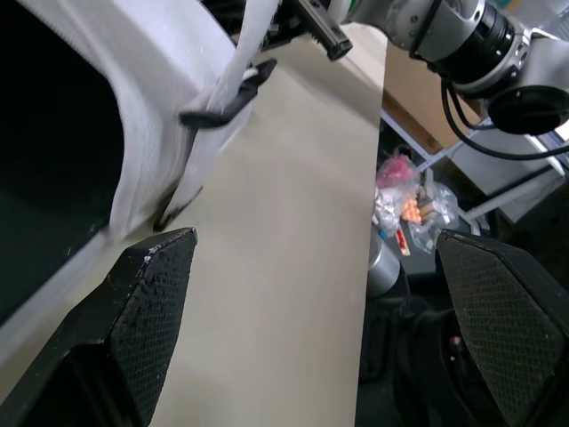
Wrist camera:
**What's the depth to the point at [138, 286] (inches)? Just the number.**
2.5

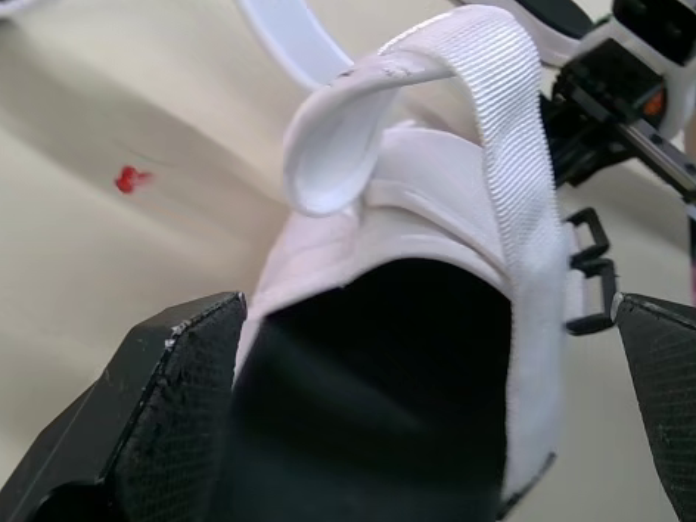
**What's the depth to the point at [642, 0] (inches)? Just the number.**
8.9

